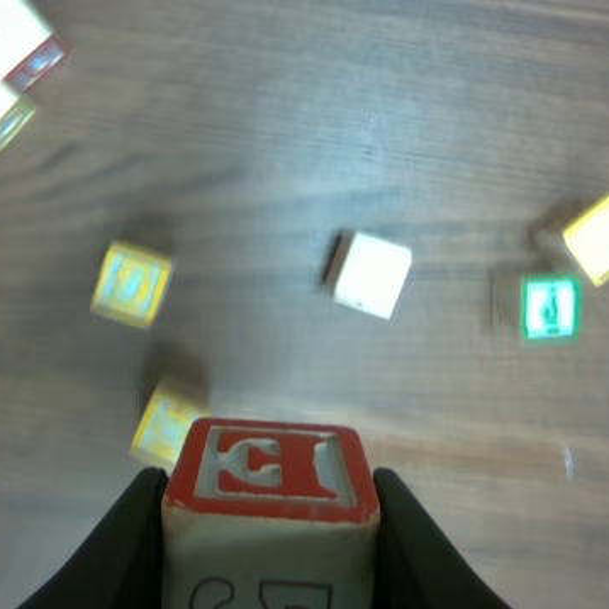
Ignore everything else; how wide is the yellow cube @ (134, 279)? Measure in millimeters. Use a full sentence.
The real-world width of the yellow cube @ (134, 279) is close to 30 millimetres.
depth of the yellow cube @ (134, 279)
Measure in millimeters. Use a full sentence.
Relative to the camera, the yellow cube @ (134, 279) sits at a depth of 255 millimetres.
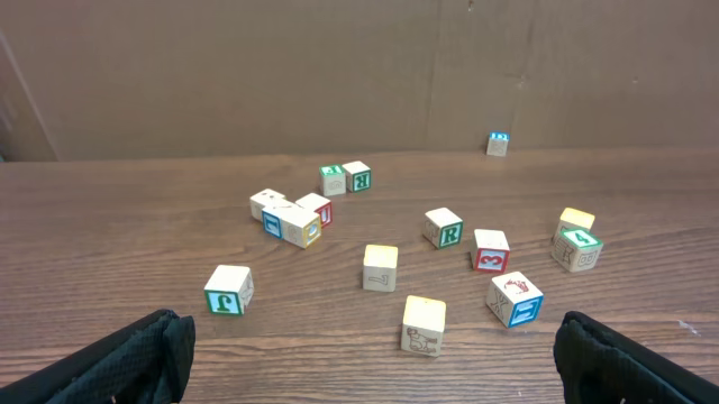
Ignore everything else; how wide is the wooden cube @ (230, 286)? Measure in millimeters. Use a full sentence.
The real-world width of the wooden cube @ (230, 286) is close to 40 millimetres.
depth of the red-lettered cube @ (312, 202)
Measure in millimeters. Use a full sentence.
Relative to the camera, the red-lettered cube @ (312, 202) sits at a depth of 419 millimetres.
